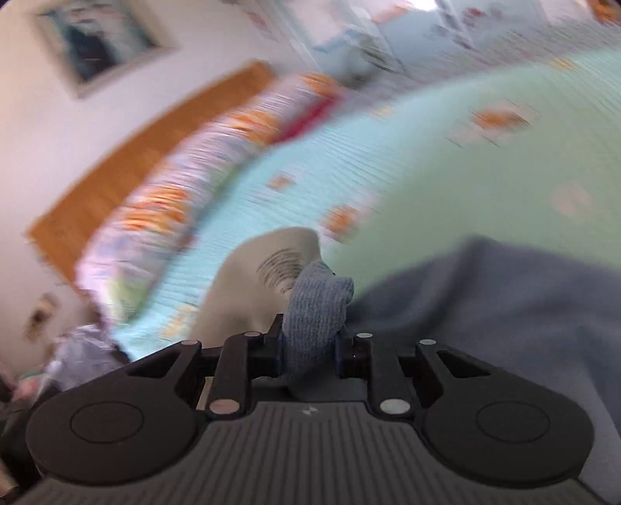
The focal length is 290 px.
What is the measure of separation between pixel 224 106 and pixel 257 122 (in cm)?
56.4

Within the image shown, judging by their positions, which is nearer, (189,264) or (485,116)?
(485,116)

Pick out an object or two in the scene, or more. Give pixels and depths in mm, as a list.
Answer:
- long floral pillow [186, 179]: 843 mm
- wooden headboard [128, 166]: 1070 mm

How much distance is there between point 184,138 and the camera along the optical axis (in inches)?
50.39

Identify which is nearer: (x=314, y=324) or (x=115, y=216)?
(x=314, y=324)

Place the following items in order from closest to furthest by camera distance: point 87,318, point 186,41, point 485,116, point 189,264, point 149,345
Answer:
point 485,116
point 149,345
point 189,264
point 87,318
point 186,41

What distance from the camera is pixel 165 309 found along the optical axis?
593 millimetres

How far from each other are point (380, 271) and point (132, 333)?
63.4 centimetres

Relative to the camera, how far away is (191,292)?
1.881ft

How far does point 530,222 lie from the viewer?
0.221 m

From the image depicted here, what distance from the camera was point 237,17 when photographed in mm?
1681

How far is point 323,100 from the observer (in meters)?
1.360

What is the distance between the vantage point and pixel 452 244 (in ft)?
0.887

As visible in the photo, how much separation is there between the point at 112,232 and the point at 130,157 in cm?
59.4

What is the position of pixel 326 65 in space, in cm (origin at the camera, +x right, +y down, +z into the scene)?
(12.2, -169.6, 221.2)

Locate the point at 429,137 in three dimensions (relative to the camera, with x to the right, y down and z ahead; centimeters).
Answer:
(21.6, -21.7, 47.8)

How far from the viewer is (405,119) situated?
62.4 centimetres

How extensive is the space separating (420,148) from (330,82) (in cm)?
121.3
